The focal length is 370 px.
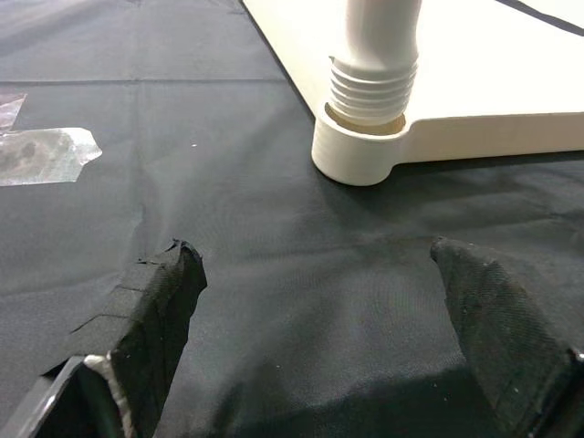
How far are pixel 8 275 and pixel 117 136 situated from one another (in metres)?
0.100

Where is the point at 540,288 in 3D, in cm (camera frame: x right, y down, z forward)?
(4.7, 1.3, 7.0)

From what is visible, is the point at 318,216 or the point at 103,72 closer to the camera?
the point at 318,216

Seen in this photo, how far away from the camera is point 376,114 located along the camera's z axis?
0.553 ft

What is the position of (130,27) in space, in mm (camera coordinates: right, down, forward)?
(-151, -176, 338)

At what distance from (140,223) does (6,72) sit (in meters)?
0.187

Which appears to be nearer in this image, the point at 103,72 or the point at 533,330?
the point at 533,330

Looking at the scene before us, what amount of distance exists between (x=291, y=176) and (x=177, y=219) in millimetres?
65

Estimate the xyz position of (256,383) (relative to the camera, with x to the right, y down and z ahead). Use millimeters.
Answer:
(-13, 56, 125)

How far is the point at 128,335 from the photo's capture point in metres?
0.065

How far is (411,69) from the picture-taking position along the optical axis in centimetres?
15.7

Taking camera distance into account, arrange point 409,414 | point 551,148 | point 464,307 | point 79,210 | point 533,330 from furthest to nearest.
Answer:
1. point 551,148
2. point 79,210
3. point 409,414
4. point 464,307
5. point 533,330

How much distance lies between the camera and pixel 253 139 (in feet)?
0.738

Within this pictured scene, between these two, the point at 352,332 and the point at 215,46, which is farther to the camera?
the point at 215,46

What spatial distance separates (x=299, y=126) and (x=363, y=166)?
69 millimetres

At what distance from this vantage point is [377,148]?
179 mm

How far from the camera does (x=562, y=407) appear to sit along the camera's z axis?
0.199 feet

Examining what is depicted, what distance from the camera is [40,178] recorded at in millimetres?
182

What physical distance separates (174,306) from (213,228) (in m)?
0.087

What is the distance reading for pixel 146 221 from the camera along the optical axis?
0.557 ft

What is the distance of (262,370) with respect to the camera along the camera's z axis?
12.9cm

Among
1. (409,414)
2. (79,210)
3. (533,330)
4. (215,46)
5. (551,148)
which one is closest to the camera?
(533,330)
